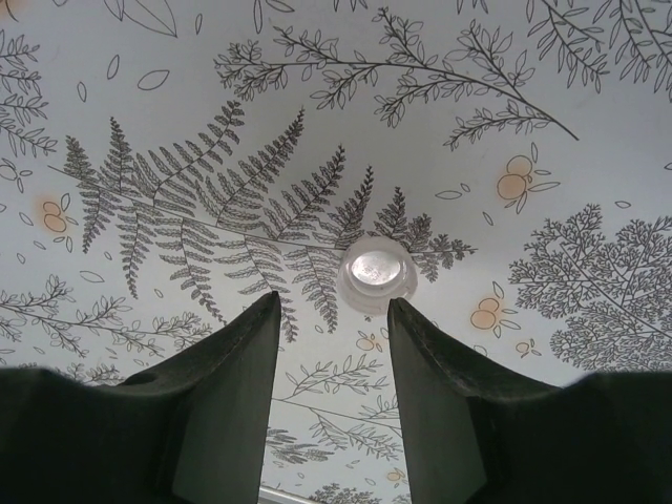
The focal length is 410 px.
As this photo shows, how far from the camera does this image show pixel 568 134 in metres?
0.138

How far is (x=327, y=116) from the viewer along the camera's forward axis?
0.460ft

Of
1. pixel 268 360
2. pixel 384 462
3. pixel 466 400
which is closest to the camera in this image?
pixel 466 400

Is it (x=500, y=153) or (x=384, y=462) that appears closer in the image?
(x=500, y=153)

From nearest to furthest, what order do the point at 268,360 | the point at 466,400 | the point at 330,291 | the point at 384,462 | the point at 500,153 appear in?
the point at 466,400
the point at 268,360
the point at 500,153
the point at 330,291
the point at 384,462

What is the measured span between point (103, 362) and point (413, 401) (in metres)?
0.174

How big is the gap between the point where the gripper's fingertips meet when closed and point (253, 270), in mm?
42

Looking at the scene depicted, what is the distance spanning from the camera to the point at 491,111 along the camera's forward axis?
0.446ft

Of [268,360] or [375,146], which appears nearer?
[268,360]

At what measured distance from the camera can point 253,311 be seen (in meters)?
0.125

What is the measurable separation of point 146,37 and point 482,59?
10.7 cm

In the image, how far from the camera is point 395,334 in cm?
12.9

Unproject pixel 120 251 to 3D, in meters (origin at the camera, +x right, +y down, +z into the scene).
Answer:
(-0.091, 0.000, 0.172)

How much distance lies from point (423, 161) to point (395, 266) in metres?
0.044

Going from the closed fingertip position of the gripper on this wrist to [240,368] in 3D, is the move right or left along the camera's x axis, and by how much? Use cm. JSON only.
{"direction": "left", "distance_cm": 1.9}

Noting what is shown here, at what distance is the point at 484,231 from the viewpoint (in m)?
0.157

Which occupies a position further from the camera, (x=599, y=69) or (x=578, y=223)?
(x=578, y=223)

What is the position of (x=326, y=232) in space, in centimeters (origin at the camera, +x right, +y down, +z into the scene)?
(-0.5, -0.7, 16.2)

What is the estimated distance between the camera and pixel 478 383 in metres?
0.072

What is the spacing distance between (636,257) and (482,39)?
10.3 cm

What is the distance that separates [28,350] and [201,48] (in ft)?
0.574

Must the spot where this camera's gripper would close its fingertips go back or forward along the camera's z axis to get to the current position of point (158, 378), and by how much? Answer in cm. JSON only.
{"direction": "back", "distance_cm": 7.6}

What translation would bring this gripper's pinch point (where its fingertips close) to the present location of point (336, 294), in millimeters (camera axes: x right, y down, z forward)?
(1, 0, 26)

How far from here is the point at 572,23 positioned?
0.122m

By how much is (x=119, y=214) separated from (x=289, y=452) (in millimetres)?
155

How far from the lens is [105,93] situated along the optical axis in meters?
0.141

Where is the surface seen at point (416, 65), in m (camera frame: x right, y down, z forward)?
(0.025, -0.059, 0.131)
